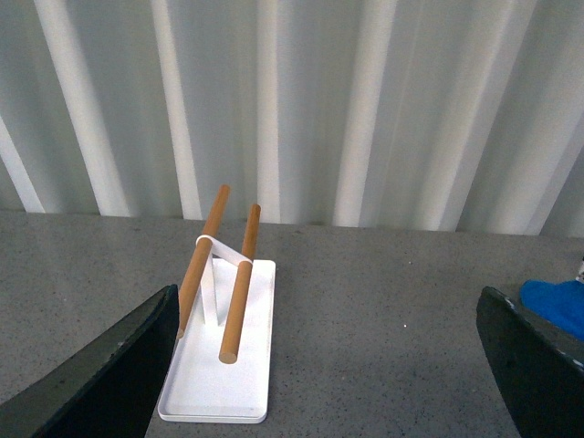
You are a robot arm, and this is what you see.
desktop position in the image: <383, 319>
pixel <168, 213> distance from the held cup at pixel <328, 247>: no held cup in this image
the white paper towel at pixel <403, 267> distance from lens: not in frame
